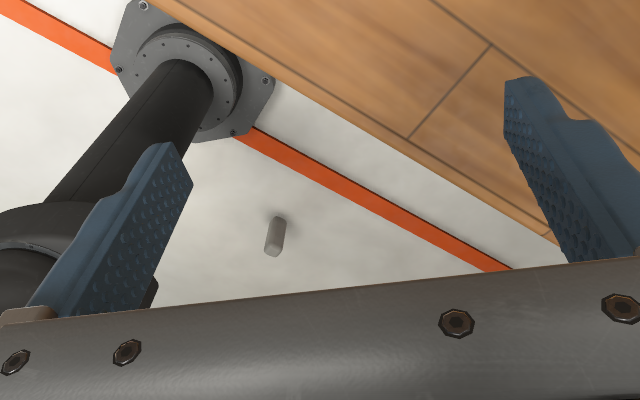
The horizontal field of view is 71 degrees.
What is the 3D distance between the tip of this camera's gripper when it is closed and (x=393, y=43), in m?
0.289

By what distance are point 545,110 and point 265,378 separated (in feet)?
0.330

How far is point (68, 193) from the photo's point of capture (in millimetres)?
736

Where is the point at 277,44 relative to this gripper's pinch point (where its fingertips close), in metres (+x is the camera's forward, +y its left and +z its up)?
(0.261, 0.044, 0.123)

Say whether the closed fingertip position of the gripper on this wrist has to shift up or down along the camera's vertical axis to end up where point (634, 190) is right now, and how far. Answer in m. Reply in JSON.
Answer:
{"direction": "down", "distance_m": 0.019}

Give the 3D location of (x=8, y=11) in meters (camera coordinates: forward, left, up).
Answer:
(1.252, 0.874, 0.529)

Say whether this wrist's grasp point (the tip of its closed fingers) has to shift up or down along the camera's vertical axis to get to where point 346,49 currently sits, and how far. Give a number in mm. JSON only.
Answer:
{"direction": "up", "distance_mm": 118}

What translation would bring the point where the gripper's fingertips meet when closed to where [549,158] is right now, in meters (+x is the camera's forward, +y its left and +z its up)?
(-0.047, -0.050, -0.011)

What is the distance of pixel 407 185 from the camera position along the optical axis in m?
1.575

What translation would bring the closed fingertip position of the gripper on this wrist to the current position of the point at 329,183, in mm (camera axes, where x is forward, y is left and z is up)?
(1417, -29, 37)

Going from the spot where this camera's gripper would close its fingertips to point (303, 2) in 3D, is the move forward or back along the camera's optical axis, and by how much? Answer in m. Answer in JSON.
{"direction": "forward", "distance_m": 0.236}

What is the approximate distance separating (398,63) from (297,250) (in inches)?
56.76

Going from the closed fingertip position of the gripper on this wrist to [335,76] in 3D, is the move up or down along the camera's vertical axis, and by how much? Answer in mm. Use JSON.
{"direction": "up", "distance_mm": 98}

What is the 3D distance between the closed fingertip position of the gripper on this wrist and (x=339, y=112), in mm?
310

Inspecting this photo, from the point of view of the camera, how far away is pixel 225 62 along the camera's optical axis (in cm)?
120.3

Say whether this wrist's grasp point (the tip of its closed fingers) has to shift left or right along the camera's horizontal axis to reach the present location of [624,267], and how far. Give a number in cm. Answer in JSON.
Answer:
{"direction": "right", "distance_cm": 3.8}

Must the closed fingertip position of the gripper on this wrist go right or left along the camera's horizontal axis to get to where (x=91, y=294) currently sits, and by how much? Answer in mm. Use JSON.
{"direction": "left", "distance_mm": 59}

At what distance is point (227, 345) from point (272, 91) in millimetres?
1313

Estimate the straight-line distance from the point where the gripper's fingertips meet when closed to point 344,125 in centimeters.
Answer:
130.6

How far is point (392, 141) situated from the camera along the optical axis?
18.61 inches
